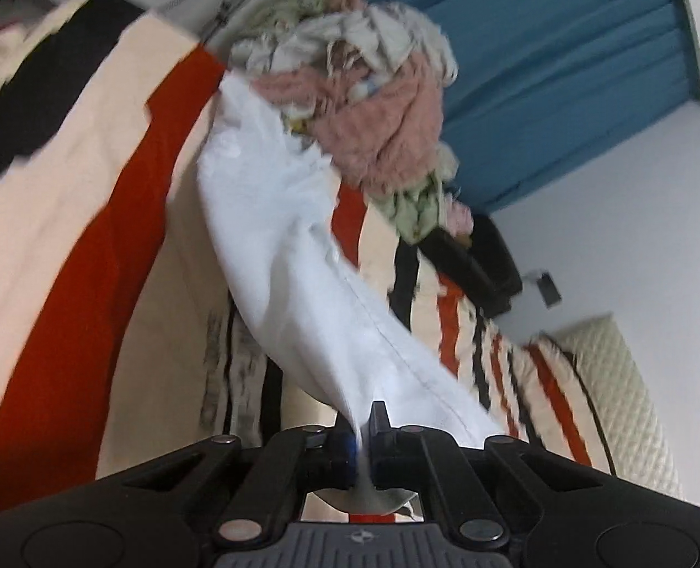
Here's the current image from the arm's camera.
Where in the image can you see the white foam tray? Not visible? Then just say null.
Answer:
null
Is the gap between the camera and the spot at pixel <547, 31> smaller than 70 centimetres? True or false?
Answer:
false
Where in the image can you see a striped blanket? Not visible? Then just say null.
Answer:
<55, 236>
Checking: how far is the blue curtain near <568, 76> from my camera right now? A rough figure will do. Say it as you would aloud. Not visible? Then just say null.
Answer:
one hundred sixty-six centimetres
The spot at pixel <71, 205> — depth? A rough figure will do. Say it as you would aloud.
Answer:
thirty-one centimetres
